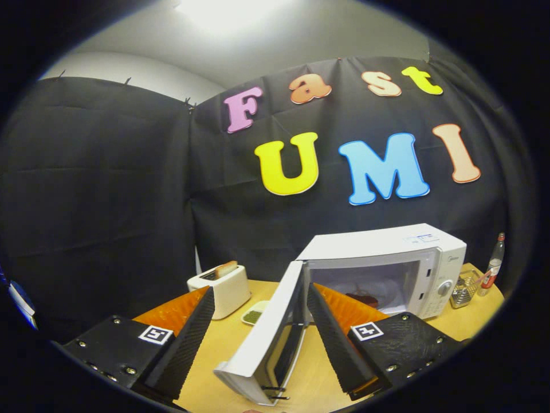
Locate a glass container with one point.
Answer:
(463,288)

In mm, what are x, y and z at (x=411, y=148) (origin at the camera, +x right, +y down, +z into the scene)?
(569, -277, 587)

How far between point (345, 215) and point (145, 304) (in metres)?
0.998

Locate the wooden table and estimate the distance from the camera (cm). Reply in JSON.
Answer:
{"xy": [227, 344], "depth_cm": 33.8}

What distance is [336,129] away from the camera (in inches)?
29.45

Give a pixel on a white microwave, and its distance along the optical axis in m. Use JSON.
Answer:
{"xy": [393, 252], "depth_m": 0.298}

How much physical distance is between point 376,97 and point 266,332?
1018mm

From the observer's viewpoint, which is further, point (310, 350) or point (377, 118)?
point (377, 118)

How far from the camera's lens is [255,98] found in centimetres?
91.9

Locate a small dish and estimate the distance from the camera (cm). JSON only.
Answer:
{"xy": [254, 315], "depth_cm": 48.1}

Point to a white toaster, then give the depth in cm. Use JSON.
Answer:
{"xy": [224, 287], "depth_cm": 49.7}

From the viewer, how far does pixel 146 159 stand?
0.729 m

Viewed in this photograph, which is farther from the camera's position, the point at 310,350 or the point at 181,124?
the point at 181,124

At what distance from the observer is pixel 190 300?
0.355 feet

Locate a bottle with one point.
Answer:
(493, 263)

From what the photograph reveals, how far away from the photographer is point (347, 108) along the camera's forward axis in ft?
2.348

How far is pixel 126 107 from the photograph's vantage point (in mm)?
596

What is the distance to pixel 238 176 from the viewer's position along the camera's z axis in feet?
3.024

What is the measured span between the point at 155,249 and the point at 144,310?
1.151 feet

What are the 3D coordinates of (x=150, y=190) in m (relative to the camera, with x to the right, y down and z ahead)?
(-0.583, -0.095, 0.742)

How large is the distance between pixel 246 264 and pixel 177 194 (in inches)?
21.31

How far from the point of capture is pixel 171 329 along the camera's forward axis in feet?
0.222

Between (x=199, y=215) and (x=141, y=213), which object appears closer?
(x=141, y=213)
